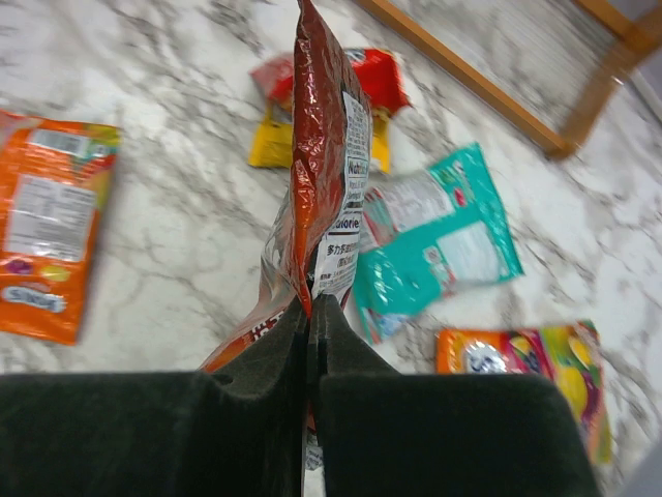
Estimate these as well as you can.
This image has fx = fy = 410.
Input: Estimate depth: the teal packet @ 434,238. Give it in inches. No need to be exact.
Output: approximately 14 inches
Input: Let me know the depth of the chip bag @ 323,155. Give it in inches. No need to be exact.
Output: approximately 5 inches
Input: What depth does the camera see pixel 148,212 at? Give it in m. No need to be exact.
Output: approximately 0.35 meters
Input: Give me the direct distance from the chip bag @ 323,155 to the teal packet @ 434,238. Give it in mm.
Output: approximately 261 millimeters
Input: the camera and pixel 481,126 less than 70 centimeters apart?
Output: yes
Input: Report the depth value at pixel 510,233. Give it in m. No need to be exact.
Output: approximately 0.41 meters
